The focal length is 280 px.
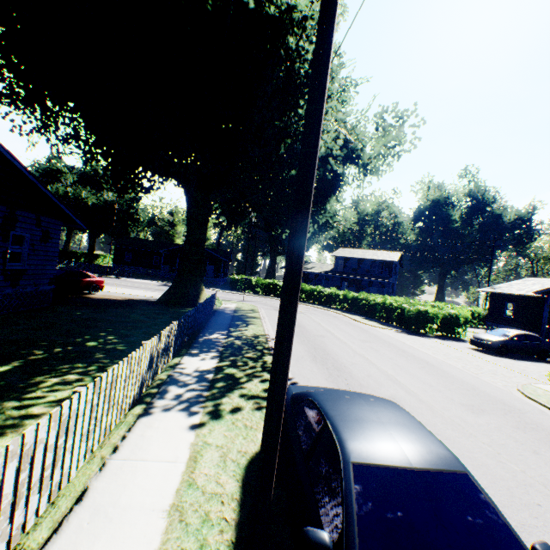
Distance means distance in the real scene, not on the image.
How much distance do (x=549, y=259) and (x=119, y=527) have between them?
10426cm

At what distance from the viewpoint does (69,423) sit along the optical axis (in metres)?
3.59

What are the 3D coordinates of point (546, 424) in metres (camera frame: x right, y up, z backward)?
(7.83, -4.31, -7.94)

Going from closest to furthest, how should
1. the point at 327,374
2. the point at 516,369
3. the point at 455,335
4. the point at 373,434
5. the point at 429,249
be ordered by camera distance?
the point at 373,434 → the point at 327,374 → the point at 516,369 → the point at 455,335 → the point at 429,249

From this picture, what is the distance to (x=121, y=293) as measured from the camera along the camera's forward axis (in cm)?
2236

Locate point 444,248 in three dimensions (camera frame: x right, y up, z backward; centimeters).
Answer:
(4783, 739, -7750)

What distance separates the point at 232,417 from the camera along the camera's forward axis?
5.85m

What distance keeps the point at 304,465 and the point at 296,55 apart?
1445 cm

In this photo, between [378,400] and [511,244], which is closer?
[378,400]

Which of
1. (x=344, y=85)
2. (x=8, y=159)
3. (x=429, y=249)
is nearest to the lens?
(x=8, y=159)

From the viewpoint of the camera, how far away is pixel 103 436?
15.2 ft

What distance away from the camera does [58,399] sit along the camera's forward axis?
5836 mm

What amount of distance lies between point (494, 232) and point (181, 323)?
95.4 meters

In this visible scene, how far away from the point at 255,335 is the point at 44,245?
443 inches

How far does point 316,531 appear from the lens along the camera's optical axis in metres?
2.21

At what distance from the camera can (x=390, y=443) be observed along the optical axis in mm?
2930

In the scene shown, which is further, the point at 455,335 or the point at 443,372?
the point at 455,335

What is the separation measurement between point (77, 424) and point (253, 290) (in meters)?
35.4

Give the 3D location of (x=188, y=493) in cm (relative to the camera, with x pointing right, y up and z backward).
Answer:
(-118, -300, -377)

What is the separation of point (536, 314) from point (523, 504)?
29.8 metres

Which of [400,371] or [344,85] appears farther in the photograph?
[344,85]

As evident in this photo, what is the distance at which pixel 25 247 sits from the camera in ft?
40.9

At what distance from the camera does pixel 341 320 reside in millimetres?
23578
